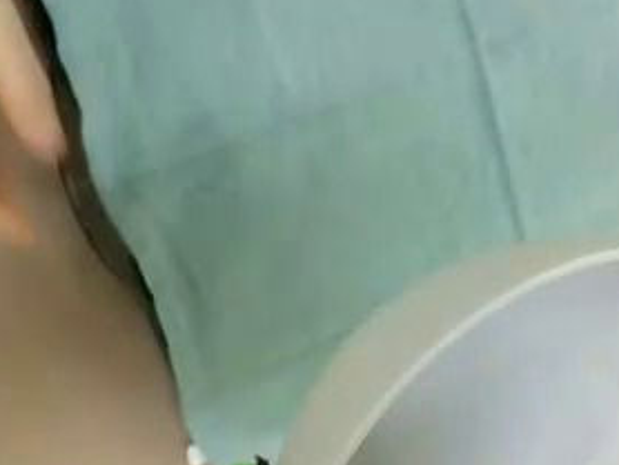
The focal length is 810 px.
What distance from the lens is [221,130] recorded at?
37.7 centimetres

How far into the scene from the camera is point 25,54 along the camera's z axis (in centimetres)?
28.3

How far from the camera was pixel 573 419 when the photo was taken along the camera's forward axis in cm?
17.1

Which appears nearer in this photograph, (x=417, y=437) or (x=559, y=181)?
(x=417, y=437)

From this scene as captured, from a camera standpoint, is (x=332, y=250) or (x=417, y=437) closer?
(x=417, y=437)

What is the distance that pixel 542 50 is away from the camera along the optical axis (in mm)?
398

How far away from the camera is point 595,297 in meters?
0.16

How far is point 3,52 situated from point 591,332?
8.77 inches

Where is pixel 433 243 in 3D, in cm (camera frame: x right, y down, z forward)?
(6.3, 0.6, 40.6)

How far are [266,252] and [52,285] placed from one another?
107mm

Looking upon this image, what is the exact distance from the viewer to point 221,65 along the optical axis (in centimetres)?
36.9

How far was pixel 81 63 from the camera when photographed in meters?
0.35

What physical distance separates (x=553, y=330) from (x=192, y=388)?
0.861ft

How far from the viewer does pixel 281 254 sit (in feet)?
1.31

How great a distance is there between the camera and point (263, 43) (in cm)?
37.2

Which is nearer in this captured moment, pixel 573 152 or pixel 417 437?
pixel 417 437

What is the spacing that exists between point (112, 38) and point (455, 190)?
0.602 feet

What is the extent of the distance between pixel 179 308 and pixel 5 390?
0.10 meters

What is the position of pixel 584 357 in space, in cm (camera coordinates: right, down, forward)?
(5.9, 2.6, 16.6)

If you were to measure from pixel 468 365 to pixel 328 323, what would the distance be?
0.25 meters

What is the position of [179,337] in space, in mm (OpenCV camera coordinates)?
(-63, 52, 391)
